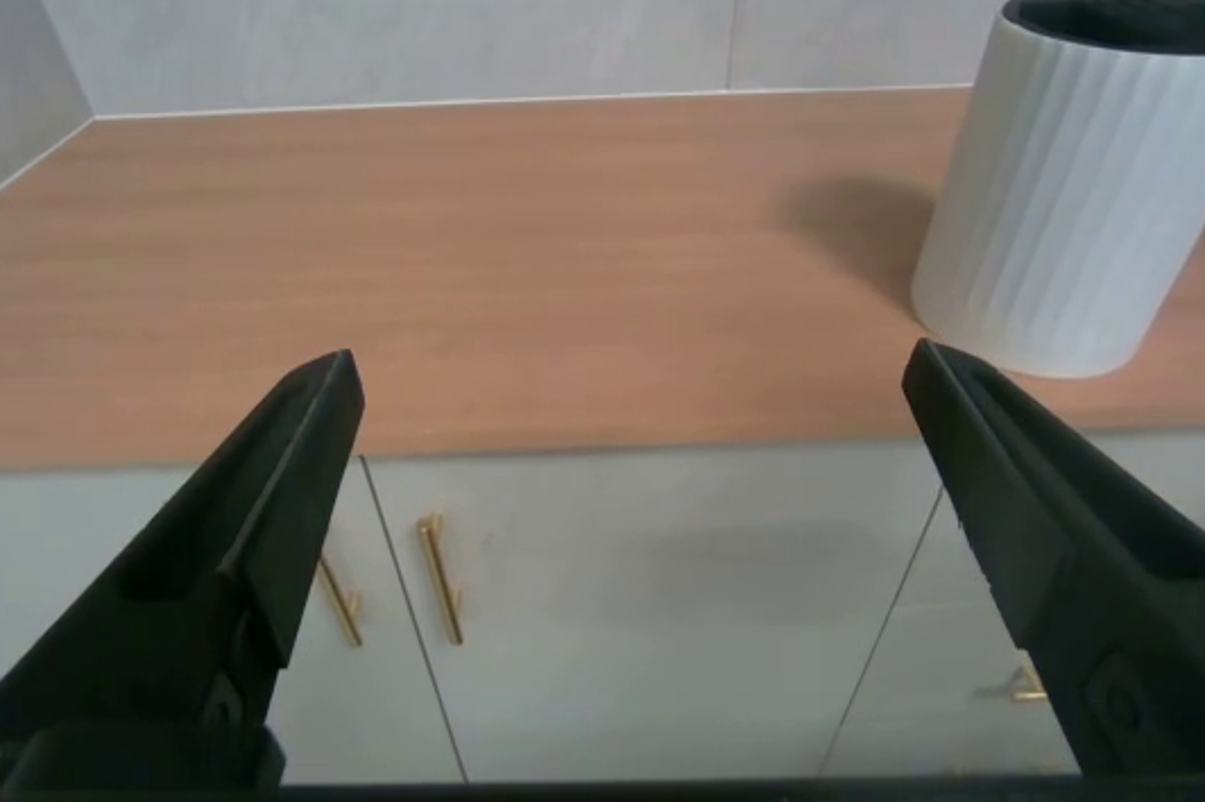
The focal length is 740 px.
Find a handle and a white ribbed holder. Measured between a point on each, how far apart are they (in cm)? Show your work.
Handle: at (431, 526), depth: about 51.2 cm
White ribbed holder: at (1106, 137), depth: about 39.2 cm
Gap in the image plane: about 45.2 cm
Depth gap = 51.2 - 39.2 = 12.0 cm
Distance = sqrt(gap in the image plane^2 + depth gap^2) = sqrt(45.2^2 + 12.0^2) = 46.8 cm
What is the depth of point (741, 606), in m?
0.625
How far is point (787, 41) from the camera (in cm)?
89.7
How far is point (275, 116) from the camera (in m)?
0.913
